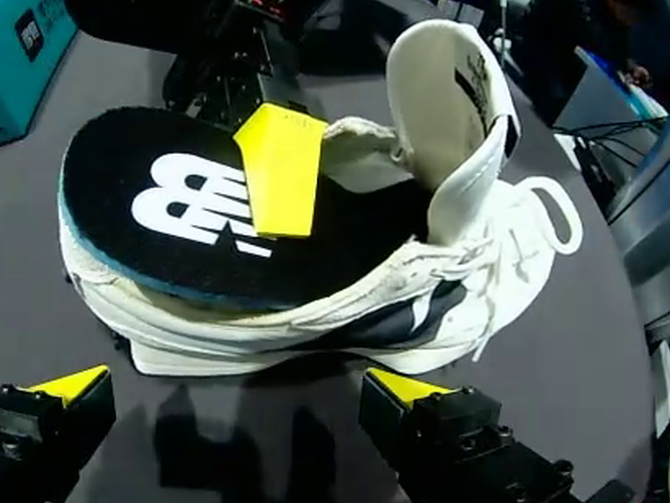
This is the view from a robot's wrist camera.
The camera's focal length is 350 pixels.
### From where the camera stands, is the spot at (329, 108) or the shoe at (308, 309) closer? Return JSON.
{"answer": "shoe at (308, 309)"}

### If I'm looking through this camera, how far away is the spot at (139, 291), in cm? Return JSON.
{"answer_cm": 10.3}

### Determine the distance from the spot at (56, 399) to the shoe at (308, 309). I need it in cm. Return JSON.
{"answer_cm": 7.5}

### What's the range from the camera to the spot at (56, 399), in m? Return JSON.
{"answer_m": 0.054}

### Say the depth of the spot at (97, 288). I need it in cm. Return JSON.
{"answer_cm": 9.8}

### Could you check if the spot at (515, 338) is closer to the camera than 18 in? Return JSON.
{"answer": true}

